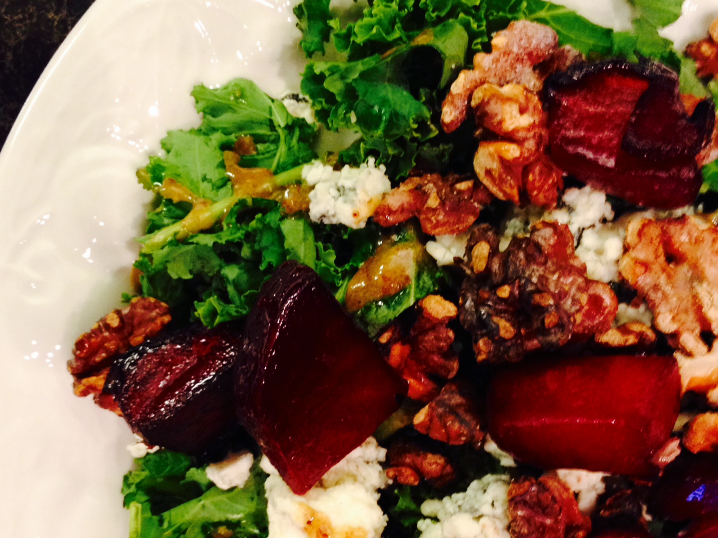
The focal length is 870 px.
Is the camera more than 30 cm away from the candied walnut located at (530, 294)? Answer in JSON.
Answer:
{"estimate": false}
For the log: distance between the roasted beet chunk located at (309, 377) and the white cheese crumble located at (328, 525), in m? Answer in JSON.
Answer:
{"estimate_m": 0.032}
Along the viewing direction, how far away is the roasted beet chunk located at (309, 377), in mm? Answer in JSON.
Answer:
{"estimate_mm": 174}
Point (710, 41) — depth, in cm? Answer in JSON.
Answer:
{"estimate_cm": 19.6}
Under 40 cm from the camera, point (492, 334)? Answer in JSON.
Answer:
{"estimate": true}
